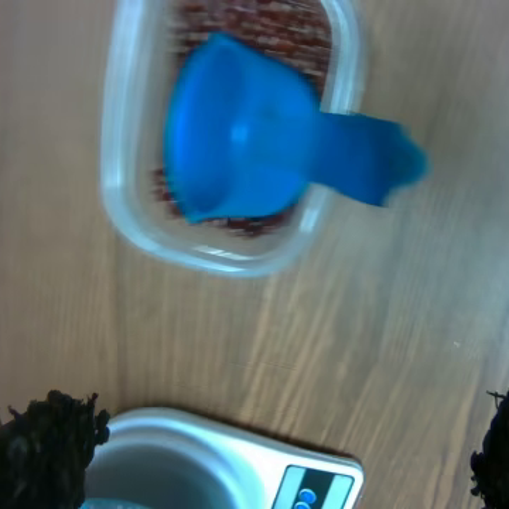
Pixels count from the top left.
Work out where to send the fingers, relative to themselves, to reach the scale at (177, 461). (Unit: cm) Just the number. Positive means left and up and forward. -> (8.3, -19.6, 15.8)
